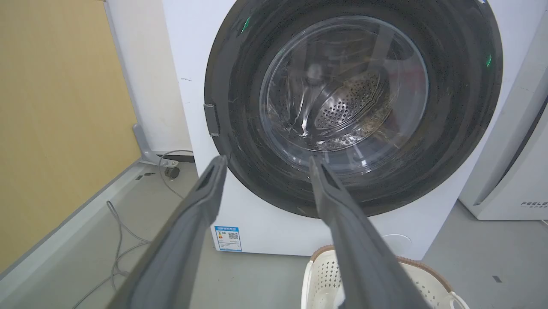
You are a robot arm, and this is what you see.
Depth comparison of the spot at <287, 33> and the spot at <261, 277>: the farther is the spot at <261, 277>.
From the viewpoint of this photo, the spot at <72, 208> is 730 mm away.
Going straight from the spot at <72, 208> to the spot at <261, 277> covers 726 mm.
Looking through the camera, the spot at <489, 43> is about 280 mm away.
Of the spot at <97, 254> and the spot at <449, 290>, the one farther from the camera is the spot at <97, 254>.
A string stretched from the spot at <489, 43> to the spot at <449, 290> would measure 458 mm.
